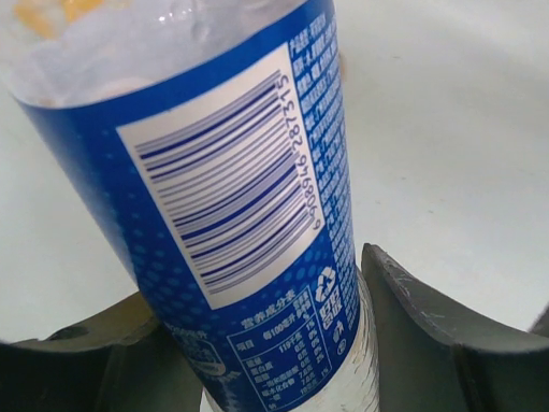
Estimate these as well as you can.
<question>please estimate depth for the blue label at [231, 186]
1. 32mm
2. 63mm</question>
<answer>2</answer>
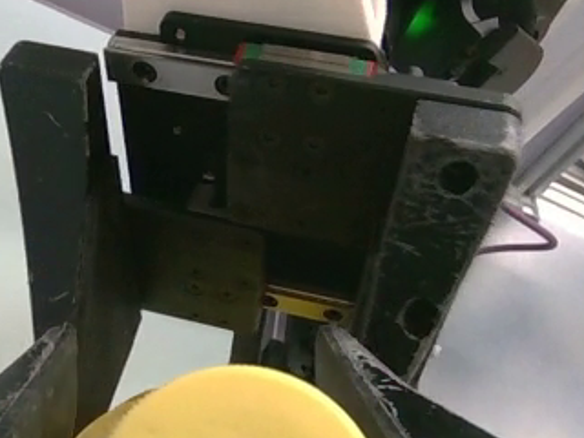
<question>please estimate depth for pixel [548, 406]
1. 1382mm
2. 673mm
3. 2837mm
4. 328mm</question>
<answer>2</answer>
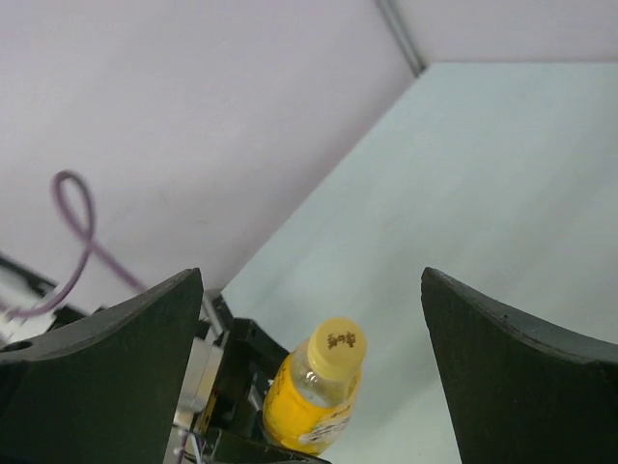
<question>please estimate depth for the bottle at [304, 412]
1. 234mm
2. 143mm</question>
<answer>1</answer>
